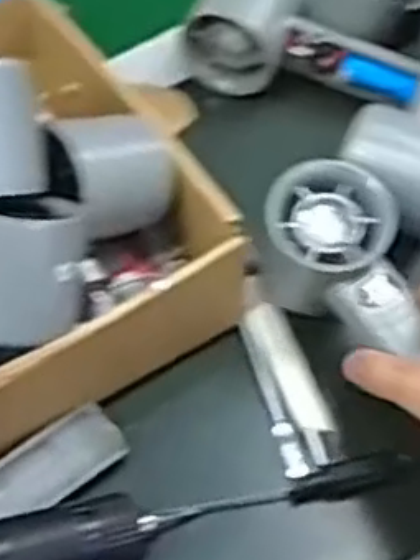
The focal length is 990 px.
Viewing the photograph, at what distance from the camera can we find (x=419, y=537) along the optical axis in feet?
1.50

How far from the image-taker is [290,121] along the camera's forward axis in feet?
1.97

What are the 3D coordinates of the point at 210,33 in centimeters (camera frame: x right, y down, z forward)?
(-0.1, -13.6, 58.0)

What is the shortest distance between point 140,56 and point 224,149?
72 millimetres

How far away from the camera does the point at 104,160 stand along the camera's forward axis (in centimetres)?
45.3

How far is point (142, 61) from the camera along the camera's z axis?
1.951ft

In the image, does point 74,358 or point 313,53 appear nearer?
point 74,358

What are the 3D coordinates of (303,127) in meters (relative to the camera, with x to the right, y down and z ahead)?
(0.055, -0.088, 0.604)

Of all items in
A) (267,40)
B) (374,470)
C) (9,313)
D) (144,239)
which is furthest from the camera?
(267,40)

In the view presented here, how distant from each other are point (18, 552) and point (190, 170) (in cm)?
19.7

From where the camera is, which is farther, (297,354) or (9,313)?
(297,354)

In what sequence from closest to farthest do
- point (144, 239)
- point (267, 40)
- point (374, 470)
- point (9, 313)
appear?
point (9, 313) → point (374, 470) → point (144, 239) → point (267, 40)

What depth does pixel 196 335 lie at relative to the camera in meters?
0.49

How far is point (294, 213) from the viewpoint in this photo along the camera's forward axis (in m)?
0.47

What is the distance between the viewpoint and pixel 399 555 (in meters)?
0.45

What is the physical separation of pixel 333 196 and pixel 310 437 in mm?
115

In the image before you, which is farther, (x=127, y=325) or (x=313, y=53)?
(x=313, y=53)

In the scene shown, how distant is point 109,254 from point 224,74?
0.15 m

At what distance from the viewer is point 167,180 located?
476mm

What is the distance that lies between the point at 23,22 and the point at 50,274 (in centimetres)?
18.1

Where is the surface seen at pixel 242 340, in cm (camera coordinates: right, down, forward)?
(1.7, 3.1, 50.8)

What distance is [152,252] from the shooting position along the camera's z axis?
51.3 centimetres
